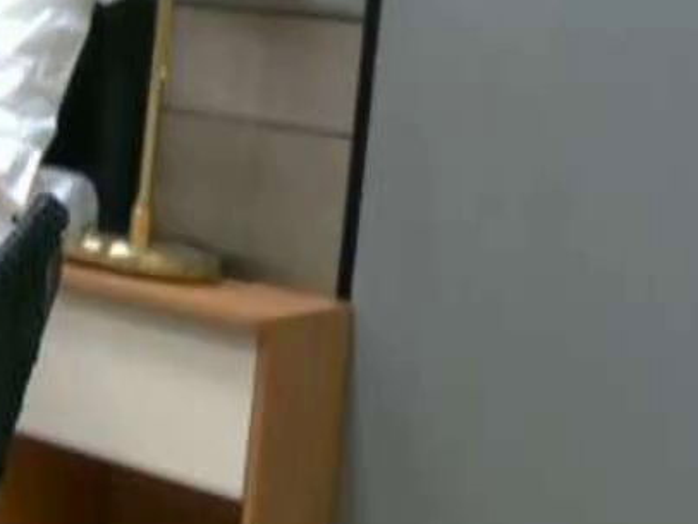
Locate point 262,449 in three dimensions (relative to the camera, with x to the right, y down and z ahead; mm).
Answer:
(-94, 154, 924)

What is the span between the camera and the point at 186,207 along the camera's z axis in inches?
49.65

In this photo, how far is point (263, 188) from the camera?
1.217 metres

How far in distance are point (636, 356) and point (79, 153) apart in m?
0.821

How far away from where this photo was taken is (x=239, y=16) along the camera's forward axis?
1228mm

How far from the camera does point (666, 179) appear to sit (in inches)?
41.23

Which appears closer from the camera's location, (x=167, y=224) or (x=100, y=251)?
(x=100, y=251)

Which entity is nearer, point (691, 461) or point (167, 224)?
point (691, 461)

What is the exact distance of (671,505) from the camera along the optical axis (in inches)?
41.34

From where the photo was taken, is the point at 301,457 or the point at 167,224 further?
the point at 167,224

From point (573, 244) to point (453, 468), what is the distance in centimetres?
27.7

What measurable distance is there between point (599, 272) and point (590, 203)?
0.220 feet

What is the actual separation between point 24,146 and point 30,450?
303 mm

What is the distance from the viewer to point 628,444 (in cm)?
106.6

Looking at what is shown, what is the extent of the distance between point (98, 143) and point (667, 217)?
2.653ft

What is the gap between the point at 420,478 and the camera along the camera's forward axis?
1159 millimetres

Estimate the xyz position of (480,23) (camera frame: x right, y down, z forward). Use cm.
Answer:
(17.6, -23.8, 112.1)

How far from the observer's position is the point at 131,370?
3.132ft

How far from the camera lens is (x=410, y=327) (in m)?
1.158

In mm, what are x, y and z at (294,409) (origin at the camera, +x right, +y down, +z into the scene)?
(-64, 133, 1006)

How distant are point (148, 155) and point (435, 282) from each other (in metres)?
0.402
